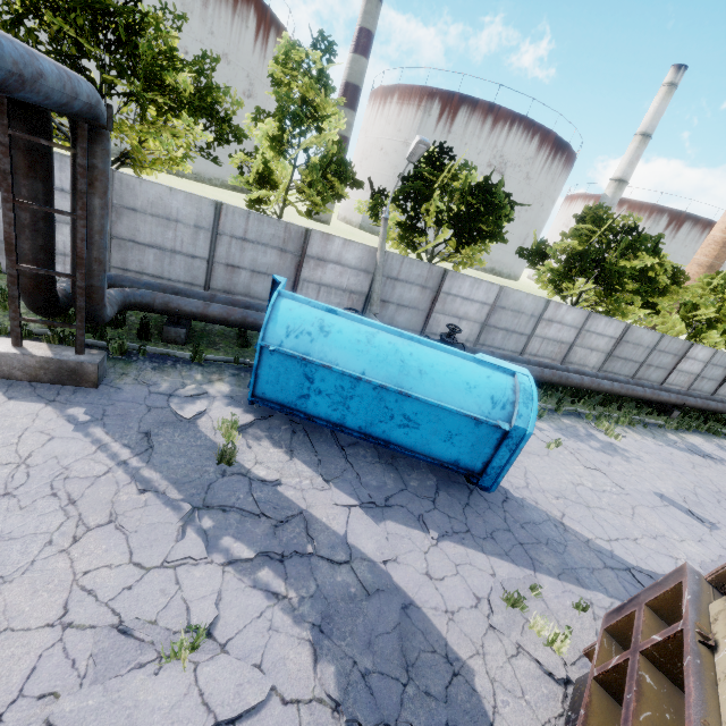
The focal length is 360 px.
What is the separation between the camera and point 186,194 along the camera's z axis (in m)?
11.0

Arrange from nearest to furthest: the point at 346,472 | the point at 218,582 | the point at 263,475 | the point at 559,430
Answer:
the point at 218,582 < the point at 263,475 < the point at 346,472 < the point at 559,430

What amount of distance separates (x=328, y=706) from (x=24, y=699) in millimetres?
2881

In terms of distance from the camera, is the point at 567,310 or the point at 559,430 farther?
the point at 567,310

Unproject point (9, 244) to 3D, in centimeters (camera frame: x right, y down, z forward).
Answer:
(-602, -202, 618)

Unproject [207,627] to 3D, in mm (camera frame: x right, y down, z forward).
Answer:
(-1813, 3078, 4219)

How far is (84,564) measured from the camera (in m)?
4.48

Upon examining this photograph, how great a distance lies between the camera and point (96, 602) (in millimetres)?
4168

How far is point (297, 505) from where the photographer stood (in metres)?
6.31

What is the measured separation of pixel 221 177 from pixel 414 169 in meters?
66.1

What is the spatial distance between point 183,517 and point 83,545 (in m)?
1.19

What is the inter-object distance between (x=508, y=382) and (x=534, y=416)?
33.8 inches

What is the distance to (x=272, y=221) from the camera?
12.0 metres

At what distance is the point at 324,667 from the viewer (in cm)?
421

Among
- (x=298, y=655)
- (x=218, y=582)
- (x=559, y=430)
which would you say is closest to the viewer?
(x=298, y=655)

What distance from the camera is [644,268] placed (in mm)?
18734

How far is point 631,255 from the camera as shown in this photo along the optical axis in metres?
18.7

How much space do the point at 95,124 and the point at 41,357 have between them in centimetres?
429

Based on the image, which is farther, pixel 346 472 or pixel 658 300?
pixel 658 300

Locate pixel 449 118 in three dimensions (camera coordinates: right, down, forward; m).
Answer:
(17.66, -49.75, 73.88)

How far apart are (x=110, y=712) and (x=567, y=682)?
554cm

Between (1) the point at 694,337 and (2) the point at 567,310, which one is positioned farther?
(1) the point at 694,337

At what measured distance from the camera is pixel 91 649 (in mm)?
3732
